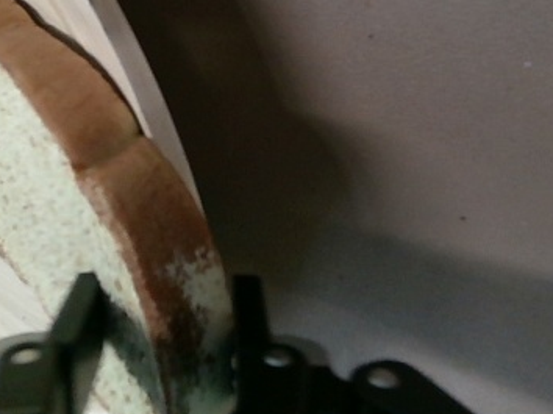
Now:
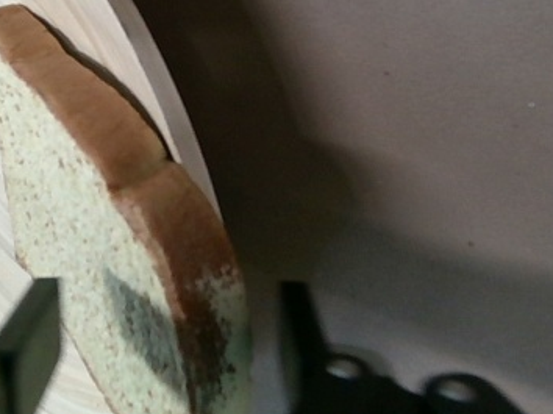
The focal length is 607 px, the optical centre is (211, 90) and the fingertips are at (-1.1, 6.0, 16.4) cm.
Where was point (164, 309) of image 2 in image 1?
[133, 296]
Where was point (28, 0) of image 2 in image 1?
out of view
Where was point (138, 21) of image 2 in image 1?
out of view
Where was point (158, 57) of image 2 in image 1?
[126, 25]
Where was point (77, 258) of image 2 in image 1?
[58, 241]
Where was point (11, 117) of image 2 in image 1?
out of view
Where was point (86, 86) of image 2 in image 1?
[54, 59]
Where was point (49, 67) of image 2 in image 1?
[16, 40]
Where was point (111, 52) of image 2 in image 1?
[77, 22]
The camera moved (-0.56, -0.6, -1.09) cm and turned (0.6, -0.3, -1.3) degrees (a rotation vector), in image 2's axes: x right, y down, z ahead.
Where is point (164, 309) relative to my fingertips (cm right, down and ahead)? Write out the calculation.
In image 1: (133, 296)
Lens distortion: small
Corrected for the turn = (133, 296) rotated by (-0.6, 0.3, 1.3) degrees = (131, 301)
Parallax in x = 131 - 164 = -33 px
Pixels from centre = 131 - 211 = -80 px
Depth = (focal length * move right - pixels from centre * move ahead) / parallax = (607 * (-0.56) - (-80) * (-1.09)) / (-33) = (-339.92 - 87.2) / (-33) = -427.12 / (-33) = 12.9 cm
Right of the camera = (x - centre x) * depth / focal length = (164 - 211) * 12.9 / 607 = -1.0 cm
Down from the camera = (y - centre y) * depth / focal length = (309 - 90) * 12.9 / 607 = 4.7 cm
Offset = (right, down, depth) - fingertips = (-1.0, 4.7, 12.9) - (-1.1, 6.0, 16.4) = (0.1, -1.3, -3.5) cm
Is that point where the fingertips would close? maybe
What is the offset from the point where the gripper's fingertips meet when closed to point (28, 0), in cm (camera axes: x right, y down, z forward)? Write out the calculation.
In image 1: out of view, so can't triangulate
Depth: about 20.7 cm
Right of the camera = (x - centre x) * depth / focal length = (28 - 211) * 20.7 / 607 = -6.2 cm
Down from the camera = (y - centre y) * depth / focal length = (0 - 90) * 20.7 / 607 = -3.1 cm
Offset = (right, down, depth) - fingertips = (-6.2, -3.1, 20.7) - (-1.1, 6.0, 16.4) = (-5.1, -9.1, 4.3) cm
Is that point where the fingertips would close? no
